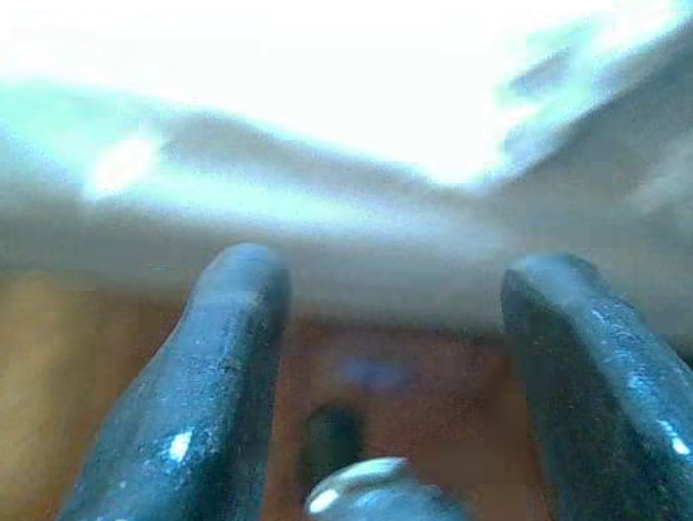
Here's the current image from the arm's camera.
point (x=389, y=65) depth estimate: 23.0 cm
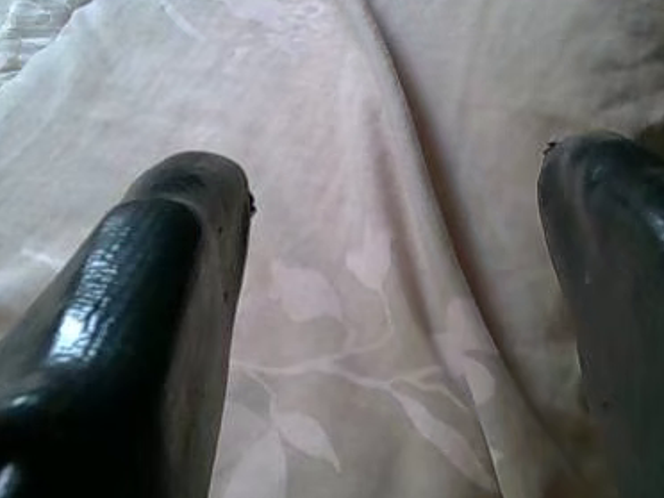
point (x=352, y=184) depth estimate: 25.6 cm
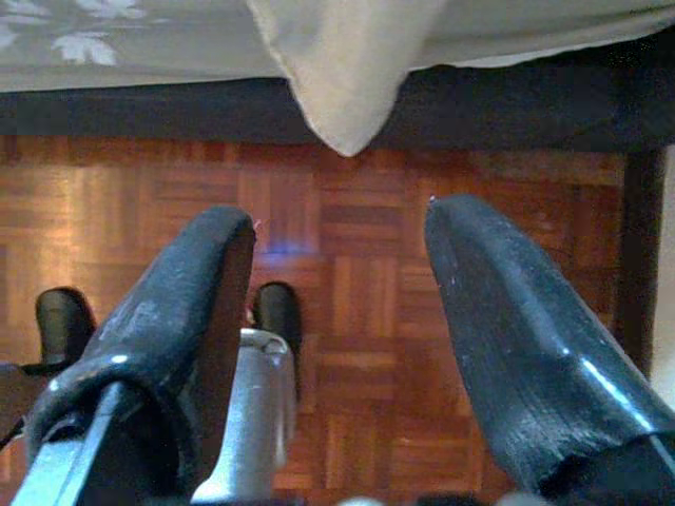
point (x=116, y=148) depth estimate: 66.0 cm
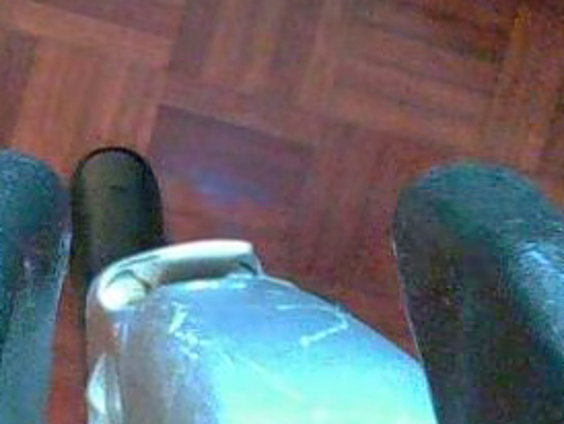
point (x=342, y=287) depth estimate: 68.4 cm
